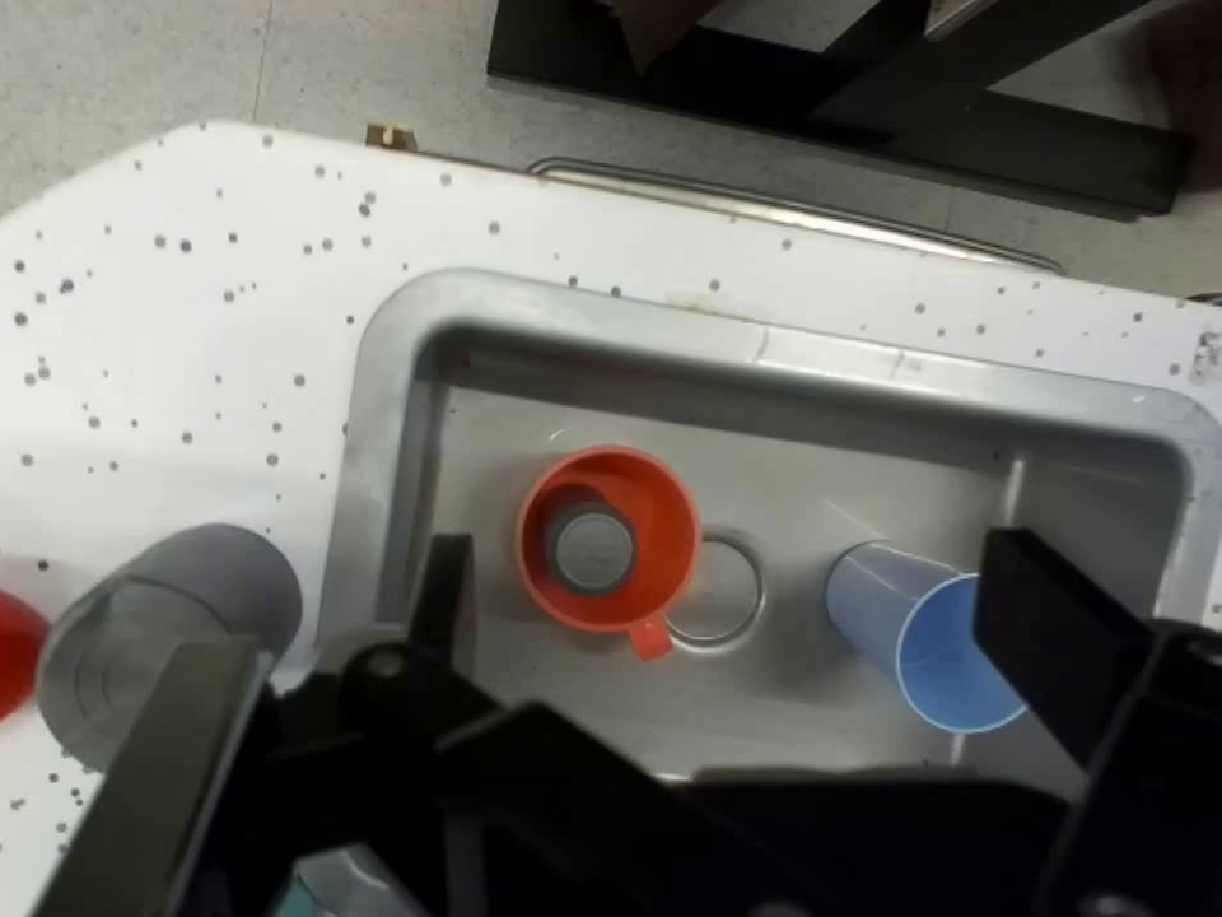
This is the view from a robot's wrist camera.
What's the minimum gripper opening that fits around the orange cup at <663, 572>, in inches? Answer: Probably around 2.3 in.
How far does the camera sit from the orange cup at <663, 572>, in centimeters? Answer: Roughly 27.9 cm.
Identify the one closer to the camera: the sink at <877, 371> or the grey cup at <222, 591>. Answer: The grey cup sits closer.
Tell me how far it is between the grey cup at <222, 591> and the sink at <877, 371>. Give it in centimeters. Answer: That's roughly 17.9 cm.
